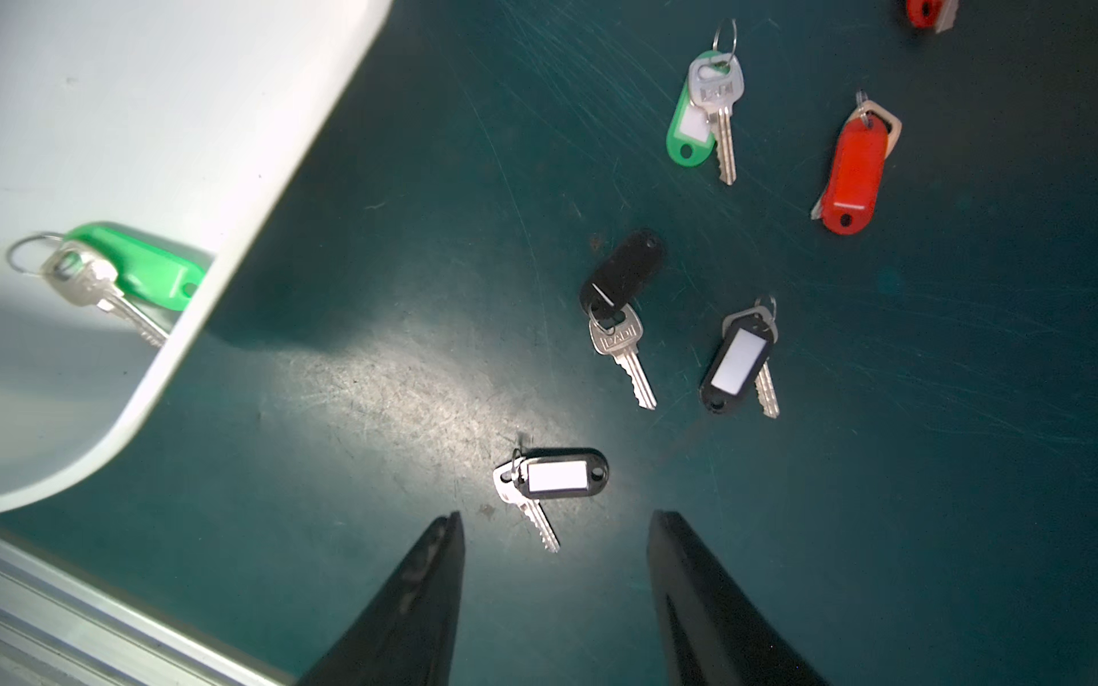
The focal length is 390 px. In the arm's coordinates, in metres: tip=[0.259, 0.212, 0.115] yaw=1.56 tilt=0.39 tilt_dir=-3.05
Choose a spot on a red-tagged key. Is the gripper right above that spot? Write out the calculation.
Red-tagged key: pixel (855, 172)
Where the gripper would land: (564, 424)
Offset right in the picture ≈ 0.133 m
Offset up in the picture ≈ 0.114 m
Picture right, in the arm's axes = (cos(yaw), sin(yaw)) = (cos(1.56), sin(1.56)) = (0.011, 1.000)
Picture up, in the arm's axes = (-sin(yaw), cos(yaw)) = (-1.000, 0.011)
Move = offset right × picture right + offset up × picture up = 0.133 × (0.011, 1.000) + 0.114 × (-1.000, 0.011) = (-0.113, 0.134) m
Target = tip + move = (0.259, 0.212) + (-0.113, 0.134) = (0.146, 0.346) m
Distance to move = √((-0.113)² + 0.134²) = 0.175 m
Lined up (within 0.02 m)? 0.175 ≥ 0.02, so no
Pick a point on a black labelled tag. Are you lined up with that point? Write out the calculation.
Black labelled tag: pixel (558, 478)
Where the gripper would land: (564, 424)
Offset right in the picture ≈ -0.003 m
Offset up in the picture ≈ -0.026 m
Picture right, in the arm's axes = (cos(yaw), sin(yaw)) = (cos(1.56), sin(1.56)) = (0.011, 1.000)
Picture up, in the arm's axes = (-sin(yaw), cos(yaw)) = (-1.000, 0.011)
Move = offset right × picture right + offset up × picture up = -0.003 × (0.011, 1.000) + (-0.026) × (-1.000, 0.011) = (0.026, -0.003) m
Target = tip + move = (0.259, 0.212) + (0.026, -0.003) = (0.285, 0.209) m
Distance to move = √(0.026² + (-0.003)²) = 0.026 m
Lined up (within 0.02 m)? 0.026 ≥ 0.02, so no
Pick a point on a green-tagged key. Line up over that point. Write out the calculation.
Green-tagged key: pixel (698, 116)
Where the gripper would land: (564, 424)
Offset right in the picture ≈ 0.061 m
Offset up in the picture ≈ 0.141 m
Picture right, in the arm's axes = (cos(yaw), sin(yaw)) = (cos(1.56), sin(1.56)) = (0.011, 1.000)
Picture up, in the arm's axes = (-sin(yaw), cos(yaw)) = (-1.000, 0.011)
Move = offset right × picture right + offset up × picture up = 0.061 × (0.011, 1.000) + 0.141 × (-1.000, 0.011) = (-0.140, 0.063) m
Target = tip + move = (0.259, 0.212) + (-0.140, 0.063) = (0.119, 0.275) m
Distance to move = √((-0.140)² + 0.063²) = 0.154 m
Already lined up (within 0.02 m)? 0.154 ≥ 0.02, so no
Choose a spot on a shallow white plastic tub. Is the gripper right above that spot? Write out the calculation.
Shallow white plastic tub: pixel (149, 89)
Where the gripper would land: (564, 424)
Offset right in the picture ≈ -0.187 m
Offset up in the picture ≈ 0.147 m
Picture right, in the arm's axes = (cos(yaw), sin(yaw)) = (cos(1.56), sin(1.56)) = (0.011, 1.000)
Picture up, in the arm's axes = (-sin(yaw), cos(yaw)) = (-1.000, 0.011)
Move = offset right × picture right + offset up × picture up = -0.187 × (0.011, 1.000) + 0.147 × (-1.000, 0.011) = (-0.149, -0.185) m
Target = tip + move = (0.259, 0.212) + (-0.149, -0.185) = (0.110, 0.027) m
Distance to move = √((-0.149)² + (-0.185)²) = 0.238 m
Lined up (within 0.02 m)? 0.238 ≥ 0.02, so no
